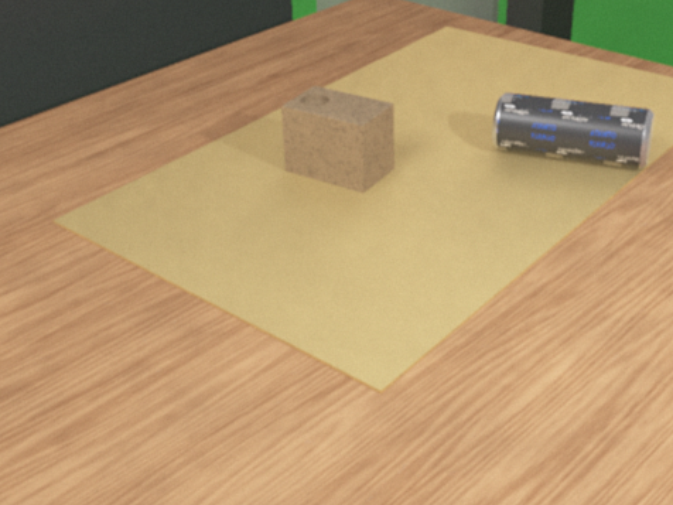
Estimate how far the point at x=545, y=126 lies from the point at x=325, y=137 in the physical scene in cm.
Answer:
19.5 cm
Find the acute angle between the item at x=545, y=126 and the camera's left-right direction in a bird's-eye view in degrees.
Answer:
21 degrees
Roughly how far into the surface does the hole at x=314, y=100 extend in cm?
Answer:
0.5 cm
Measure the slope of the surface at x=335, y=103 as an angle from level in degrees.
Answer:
1 degree
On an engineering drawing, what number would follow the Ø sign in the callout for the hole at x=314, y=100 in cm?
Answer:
2.6 cm
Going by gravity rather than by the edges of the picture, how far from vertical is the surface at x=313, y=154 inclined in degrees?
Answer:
0 degrees
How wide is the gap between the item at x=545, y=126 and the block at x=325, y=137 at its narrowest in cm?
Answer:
9.2 cm
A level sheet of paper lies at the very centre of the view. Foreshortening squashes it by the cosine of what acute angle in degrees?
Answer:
58 degrees
